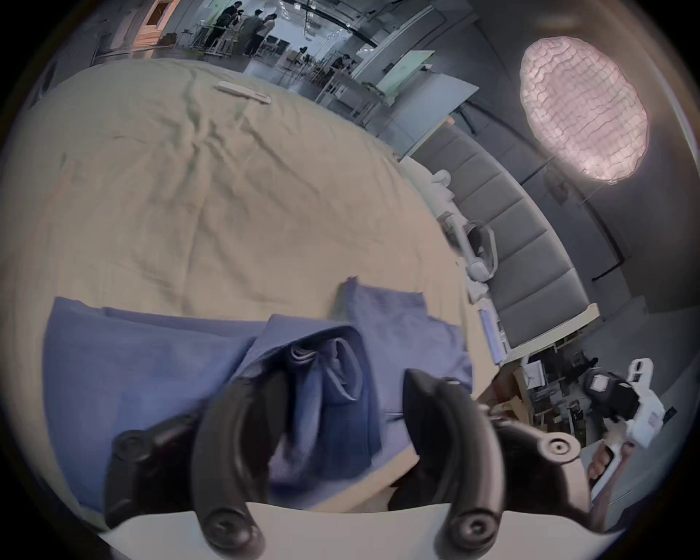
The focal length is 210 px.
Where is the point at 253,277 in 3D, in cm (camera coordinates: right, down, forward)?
(-7.9, -0.3, 15.8)

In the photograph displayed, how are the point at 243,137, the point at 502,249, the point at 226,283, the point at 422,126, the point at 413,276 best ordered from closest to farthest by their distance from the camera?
the point at 226,283 → the point at 243,137 → the point at 413,276 → the point at 502,249 → the point at 422,126

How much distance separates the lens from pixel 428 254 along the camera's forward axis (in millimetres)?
451

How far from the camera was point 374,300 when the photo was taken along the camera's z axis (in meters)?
0.23

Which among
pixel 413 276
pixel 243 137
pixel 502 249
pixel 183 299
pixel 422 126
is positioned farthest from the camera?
pixel 422 126

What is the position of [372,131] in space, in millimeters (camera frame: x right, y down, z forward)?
(401, -2654, 3055)

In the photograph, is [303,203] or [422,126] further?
[422,126]

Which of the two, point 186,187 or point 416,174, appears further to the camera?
point 416,174

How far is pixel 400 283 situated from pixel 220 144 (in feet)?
1.07

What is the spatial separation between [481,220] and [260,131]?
2.633 ft

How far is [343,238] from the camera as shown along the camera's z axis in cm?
26.8

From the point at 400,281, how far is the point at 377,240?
0.247ft

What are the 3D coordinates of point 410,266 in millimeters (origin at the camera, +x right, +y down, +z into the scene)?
(107, -25, 357)

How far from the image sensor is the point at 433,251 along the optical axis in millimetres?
484

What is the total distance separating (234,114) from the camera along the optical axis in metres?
0.25

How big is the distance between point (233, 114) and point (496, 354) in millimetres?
796

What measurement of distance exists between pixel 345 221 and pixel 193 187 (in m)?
0.20

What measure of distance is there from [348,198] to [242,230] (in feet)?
0.70

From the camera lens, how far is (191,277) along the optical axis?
0.12m

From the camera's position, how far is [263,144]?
25.9cm

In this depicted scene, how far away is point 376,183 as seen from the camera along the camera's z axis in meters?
0.47

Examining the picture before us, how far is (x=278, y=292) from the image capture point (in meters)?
0.17

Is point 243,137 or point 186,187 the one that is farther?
point 243,137
